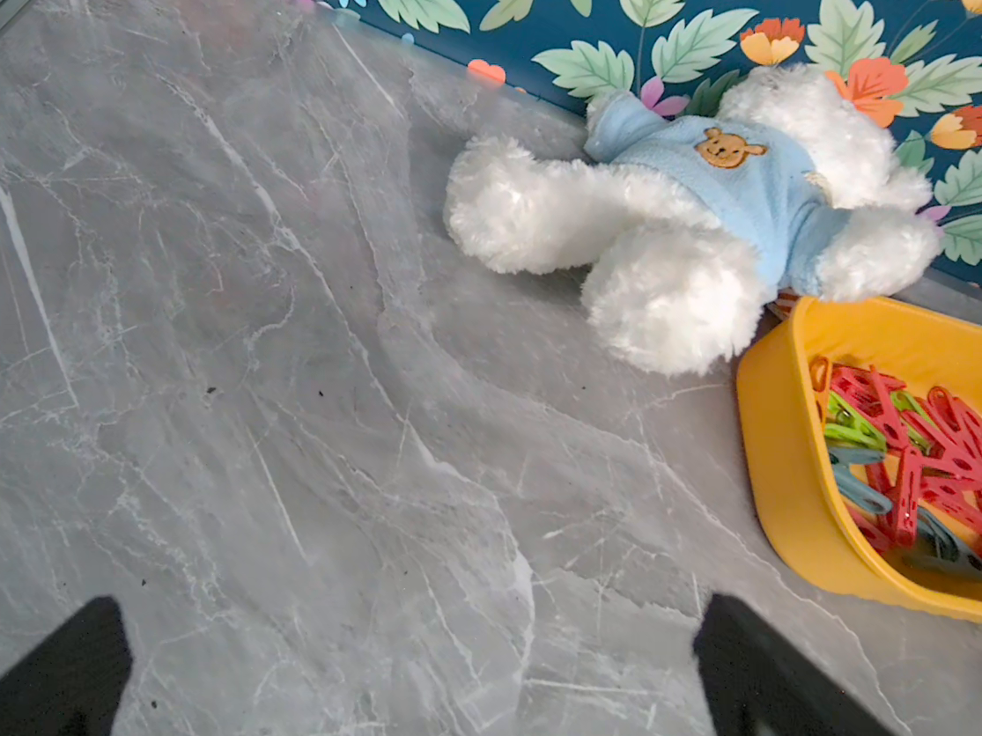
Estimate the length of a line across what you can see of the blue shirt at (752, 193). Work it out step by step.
Physical span ≈ 16.2 cm
Edges: (621, 97), (825, 247)
Span in the image = √((825 - 621)² + (247 - 97)²) = 253 px
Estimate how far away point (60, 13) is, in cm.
38.8
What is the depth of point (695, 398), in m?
0.374
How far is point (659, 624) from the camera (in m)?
0.301
